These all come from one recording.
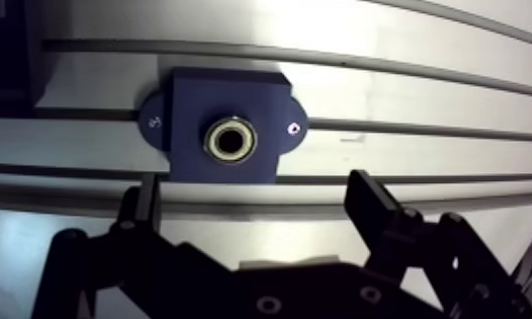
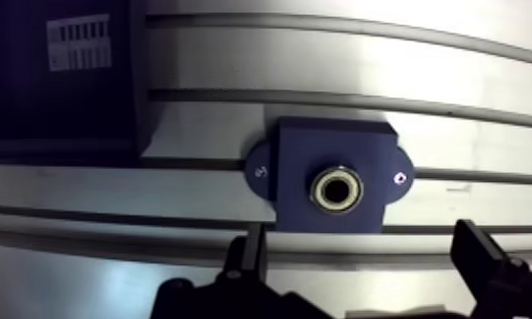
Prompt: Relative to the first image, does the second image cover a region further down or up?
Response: up

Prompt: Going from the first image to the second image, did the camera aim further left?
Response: yes

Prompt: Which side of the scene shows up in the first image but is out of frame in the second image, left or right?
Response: right

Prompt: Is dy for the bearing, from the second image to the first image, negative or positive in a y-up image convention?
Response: positive

